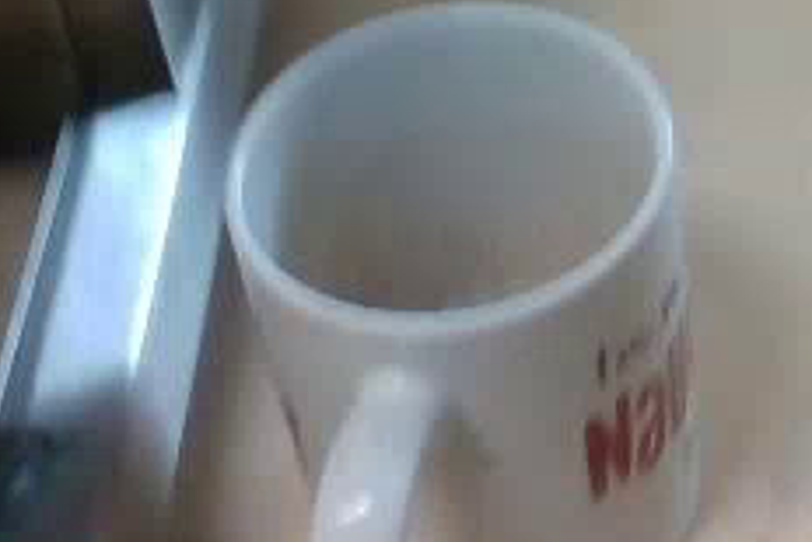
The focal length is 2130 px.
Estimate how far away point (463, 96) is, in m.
0.418
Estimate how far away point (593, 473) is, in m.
0.382
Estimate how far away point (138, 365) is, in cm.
41.1
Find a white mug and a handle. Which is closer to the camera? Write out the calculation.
White mug: at (453, 201), depth ≈ 42.8 cm
Handle: at (397, 533), depth ≈ 34.0 cm
Comparison: 34.0 < 42.8
Answer: handle
